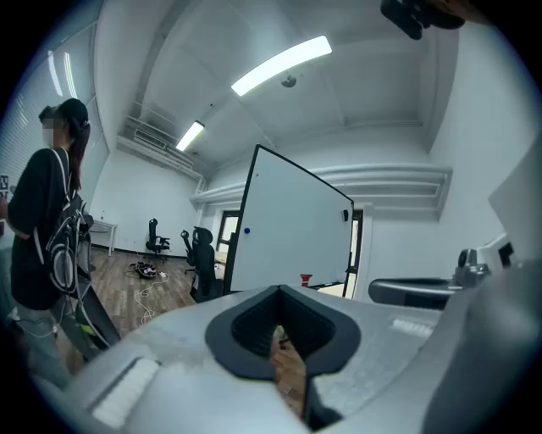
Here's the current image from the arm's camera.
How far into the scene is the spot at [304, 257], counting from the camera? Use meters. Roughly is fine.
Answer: 0.87
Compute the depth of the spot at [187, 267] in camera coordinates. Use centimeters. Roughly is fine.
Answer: 287
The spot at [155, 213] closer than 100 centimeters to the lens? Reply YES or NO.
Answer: NO
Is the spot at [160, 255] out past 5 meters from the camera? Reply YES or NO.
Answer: NO
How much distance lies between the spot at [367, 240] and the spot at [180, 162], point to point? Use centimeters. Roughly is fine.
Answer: 445
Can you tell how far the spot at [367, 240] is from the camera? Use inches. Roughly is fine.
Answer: 56
